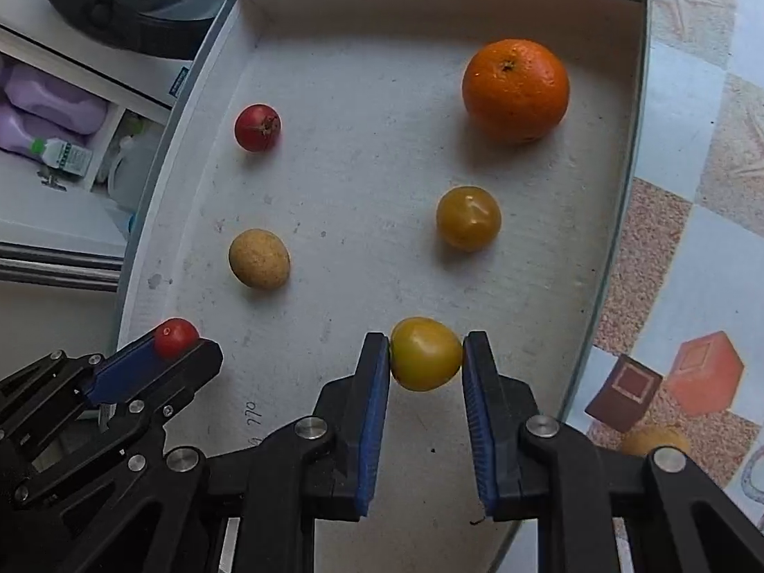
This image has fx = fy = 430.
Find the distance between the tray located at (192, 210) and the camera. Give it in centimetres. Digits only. 21.2
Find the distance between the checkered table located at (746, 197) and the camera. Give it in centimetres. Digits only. 12.7
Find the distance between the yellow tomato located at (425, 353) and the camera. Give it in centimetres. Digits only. 11.4
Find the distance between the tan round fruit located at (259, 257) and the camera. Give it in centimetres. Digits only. 16.2
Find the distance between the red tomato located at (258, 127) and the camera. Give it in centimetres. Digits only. 17.9
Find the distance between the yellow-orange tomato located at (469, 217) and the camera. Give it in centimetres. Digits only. 13.9
